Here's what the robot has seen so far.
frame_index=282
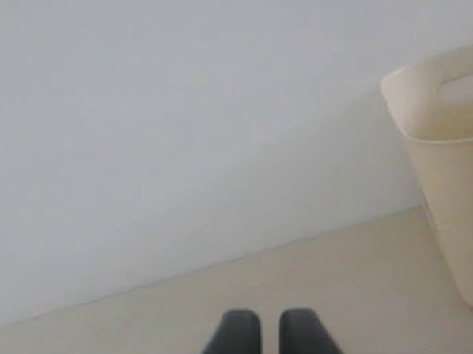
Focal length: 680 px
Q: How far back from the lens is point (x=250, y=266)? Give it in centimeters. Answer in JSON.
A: {"answer_cm": 69.1}
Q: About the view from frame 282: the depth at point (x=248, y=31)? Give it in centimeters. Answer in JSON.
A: {"answer_cm": 63.3}
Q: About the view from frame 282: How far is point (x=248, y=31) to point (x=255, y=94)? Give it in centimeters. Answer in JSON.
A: {"answer_cm": 6.0}
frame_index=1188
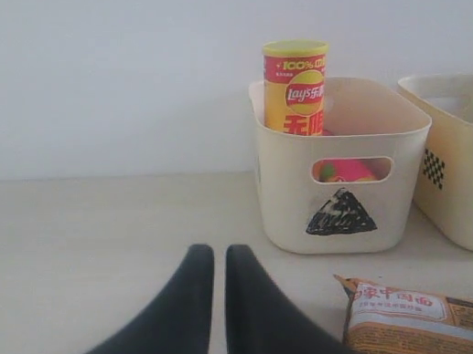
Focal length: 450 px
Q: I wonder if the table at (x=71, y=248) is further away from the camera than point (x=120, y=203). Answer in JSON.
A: {"answer": false}
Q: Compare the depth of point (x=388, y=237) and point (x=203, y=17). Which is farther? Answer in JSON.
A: {"answer": "point (x=203, y=17)"}
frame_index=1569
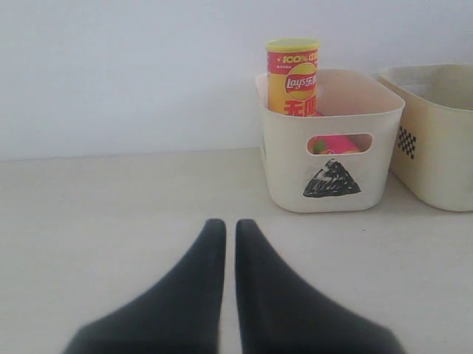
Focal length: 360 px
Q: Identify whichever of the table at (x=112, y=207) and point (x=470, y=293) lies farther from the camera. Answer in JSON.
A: {"answer": "table at (x=112, y=207)"}
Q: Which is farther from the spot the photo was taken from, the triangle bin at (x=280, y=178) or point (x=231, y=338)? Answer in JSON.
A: {"answer": "triangle bin at (x=280, y=178)"}
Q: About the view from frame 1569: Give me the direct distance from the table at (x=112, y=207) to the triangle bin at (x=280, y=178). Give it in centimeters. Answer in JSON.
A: {"answer_cm": 25.3}
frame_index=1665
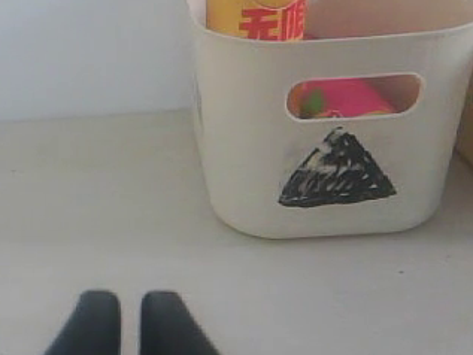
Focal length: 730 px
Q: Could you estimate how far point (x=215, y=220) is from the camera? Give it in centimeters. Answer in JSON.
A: {"answer_cm": 52.4}
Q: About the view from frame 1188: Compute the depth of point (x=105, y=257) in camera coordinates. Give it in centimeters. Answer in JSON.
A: {"answer_cm": 50.6}
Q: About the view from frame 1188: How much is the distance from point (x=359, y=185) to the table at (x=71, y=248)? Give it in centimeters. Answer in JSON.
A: {"answer_cm": 33.2}
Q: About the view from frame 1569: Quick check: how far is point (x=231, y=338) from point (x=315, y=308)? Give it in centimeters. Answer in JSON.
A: {"answer_cm": 29.4}
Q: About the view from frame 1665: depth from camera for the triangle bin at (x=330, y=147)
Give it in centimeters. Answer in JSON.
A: {"answer_cm": 45.8}
